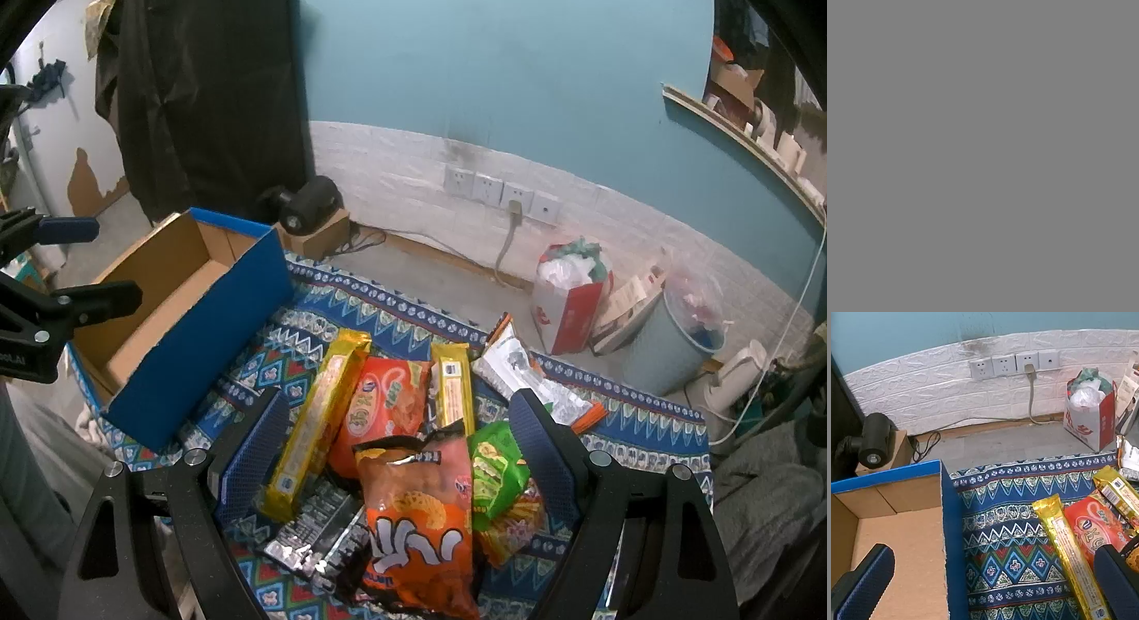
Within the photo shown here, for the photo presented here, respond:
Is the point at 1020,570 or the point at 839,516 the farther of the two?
the point at 839,516

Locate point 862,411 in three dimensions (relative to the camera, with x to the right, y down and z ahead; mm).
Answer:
(-536, -243, 962)

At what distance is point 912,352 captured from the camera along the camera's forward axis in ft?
2.61

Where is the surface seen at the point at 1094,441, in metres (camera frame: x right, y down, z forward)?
(0.409, -0.095, 0.853)

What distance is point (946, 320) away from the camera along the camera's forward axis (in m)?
0.72

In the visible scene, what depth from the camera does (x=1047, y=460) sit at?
425 millimetres

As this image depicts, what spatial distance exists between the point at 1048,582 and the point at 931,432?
907 mm

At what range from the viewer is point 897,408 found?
0.97m

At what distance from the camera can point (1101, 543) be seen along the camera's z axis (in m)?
0.30

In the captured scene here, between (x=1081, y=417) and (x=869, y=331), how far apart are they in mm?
804

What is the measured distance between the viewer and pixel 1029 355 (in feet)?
2.71

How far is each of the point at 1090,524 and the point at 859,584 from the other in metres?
0.32

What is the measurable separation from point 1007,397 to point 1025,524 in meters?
0.71

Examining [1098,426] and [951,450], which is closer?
[1098,426]

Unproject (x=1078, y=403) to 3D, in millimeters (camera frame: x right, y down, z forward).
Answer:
(308, -210, 754)

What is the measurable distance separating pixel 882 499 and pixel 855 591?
349mm

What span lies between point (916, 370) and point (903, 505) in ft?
2.04

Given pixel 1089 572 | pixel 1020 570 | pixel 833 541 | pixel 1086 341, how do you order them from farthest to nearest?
pixel 1086 341 > pixel 833 541 > pixel 1020 570 > pixel 1089 572

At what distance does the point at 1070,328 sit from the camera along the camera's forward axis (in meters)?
0.74

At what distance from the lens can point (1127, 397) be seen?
82.8 centimetres

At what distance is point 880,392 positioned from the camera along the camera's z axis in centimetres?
90.7

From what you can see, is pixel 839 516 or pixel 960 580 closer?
pixel 960 580

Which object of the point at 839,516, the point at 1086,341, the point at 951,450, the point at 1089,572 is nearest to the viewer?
the point at 1089,572
